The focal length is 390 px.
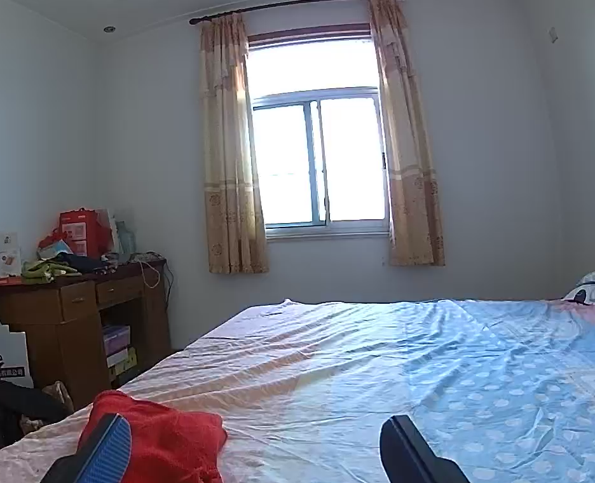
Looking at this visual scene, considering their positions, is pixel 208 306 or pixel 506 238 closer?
pixel 506 238

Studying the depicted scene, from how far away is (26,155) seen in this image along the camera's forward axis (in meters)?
1.99

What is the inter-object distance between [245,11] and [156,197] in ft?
5.14

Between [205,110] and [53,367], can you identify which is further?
[205,110]

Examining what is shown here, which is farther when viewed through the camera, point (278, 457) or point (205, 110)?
point (205, 110)

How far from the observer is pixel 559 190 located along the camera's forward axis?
2216 millimetres

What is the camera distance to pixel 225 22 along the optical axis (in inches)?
100.19

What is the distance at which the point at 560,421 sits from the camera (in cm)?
48.0

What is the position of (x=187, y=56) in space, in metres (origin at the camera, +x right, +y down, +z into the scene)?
(-0.770, -1.430, 2.651)

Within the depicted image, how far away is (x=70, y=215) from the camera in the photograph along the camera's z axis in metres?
2.20

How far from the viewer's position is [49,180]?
7.183 feet

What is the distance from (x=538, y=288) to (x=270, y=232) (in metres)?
1.83

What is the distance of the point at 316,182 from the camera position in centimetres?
258.6

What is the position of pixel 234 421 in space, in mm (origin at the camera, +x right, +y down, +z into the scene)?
(-100, 289, 580)

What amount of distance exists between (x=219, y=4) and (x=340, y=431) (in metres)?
2.94

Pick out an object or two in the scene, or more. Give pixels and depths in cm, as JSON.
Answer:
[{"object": "wide bed", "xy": [471, 422], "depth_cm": 53.4}]

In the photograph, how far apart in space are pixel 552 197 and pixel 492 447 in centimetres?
237.0

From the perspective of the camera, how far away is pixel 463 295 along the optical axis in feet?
7.58
